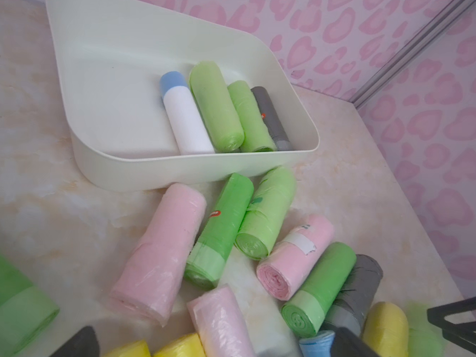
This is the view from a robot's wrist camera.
lateral and vertical TCP move to the storage box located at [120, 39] ... left 14 cm / up 13 cm
closest to fingertips between the green roll located at [3, 309] and the pink roll located at [284, 269] ... the green roll
the storage box camera distance ... 37 cm
